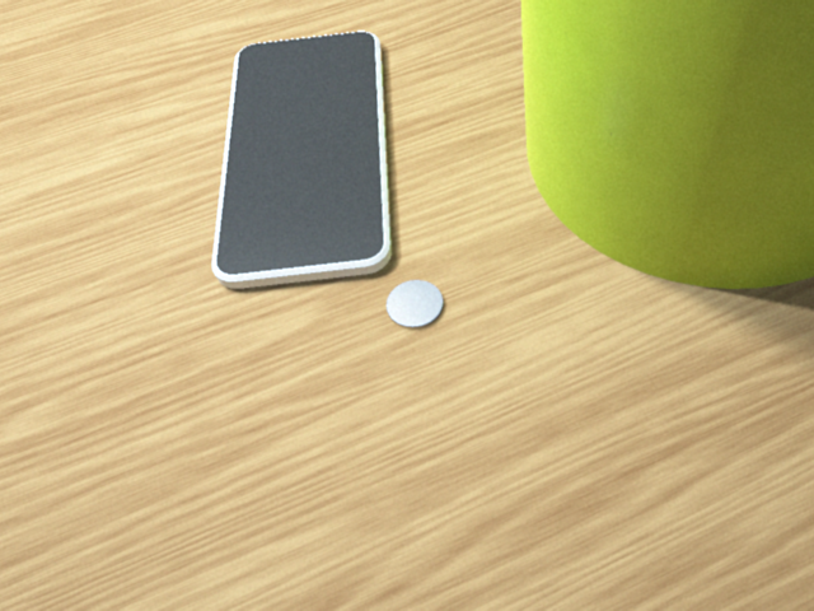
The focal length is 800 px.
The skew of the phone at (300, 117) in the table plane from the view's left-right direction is 87°.
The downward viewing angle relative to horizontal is 55°.
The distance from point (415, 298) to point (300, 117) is 11.4 centimeters.
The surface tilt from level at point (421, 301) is 0°.
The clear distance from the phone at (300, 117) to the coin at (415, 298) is 1.2 centimeters.
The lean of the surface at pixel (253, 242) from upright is 90°.
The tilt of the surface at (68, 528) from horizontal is 0°.
